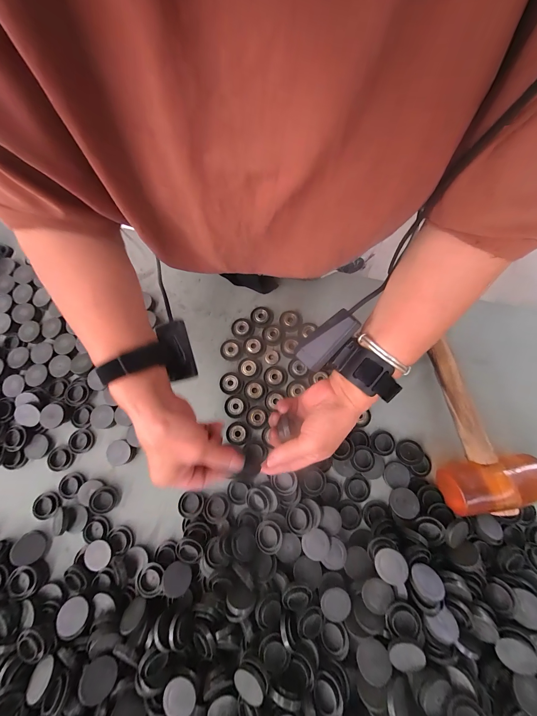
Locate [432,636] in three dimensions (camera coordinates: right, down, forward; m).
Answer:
(0.166, 0.281, 0.265)

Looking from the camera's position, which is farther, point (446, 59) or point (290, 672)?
point (290, 672)

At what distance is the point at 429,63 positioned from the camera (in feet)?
0.392

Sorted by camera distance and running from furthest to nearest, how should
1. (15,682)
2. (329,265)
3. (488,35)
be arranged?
(15,682), (329,265), (488,35)

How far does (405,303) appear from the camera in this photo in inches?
9.30

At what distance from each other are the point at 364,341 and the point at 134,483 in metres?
0.349

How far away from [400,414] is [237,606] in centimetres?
30.2

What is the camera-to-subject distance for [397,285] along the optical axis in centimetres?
25.0

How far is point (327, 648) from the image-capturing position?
284 millimetres

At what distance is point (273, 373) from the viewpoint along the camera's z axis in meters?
0.378

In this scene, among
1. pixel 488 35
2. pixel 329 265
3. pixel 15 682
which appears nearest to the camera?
pixel 488 35

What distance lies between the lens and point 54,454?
0.364 m

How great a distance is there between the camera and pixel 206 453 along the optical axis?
0.240 m

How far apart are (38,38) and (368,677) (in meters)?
0.520

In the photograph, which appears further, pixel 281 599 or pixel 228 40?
pixel 281 599

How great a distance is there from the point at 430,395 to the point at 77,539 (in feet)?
1.666

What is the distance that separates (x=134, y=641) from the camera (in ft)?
0.929

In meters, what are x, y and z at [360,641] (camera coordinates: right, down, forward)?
(0.096, 0.298, 0.276)

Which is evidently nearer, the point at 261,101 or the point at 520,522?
the point at 261,101

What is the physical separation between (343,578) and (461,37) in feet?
1.454

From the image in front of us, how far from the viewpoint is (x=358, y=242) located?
0.222m

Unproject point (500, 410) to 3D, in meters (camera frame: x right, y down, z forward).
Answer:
(0.331, 0.074, 0.375)

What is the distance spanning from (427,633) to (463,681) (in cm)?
4.9
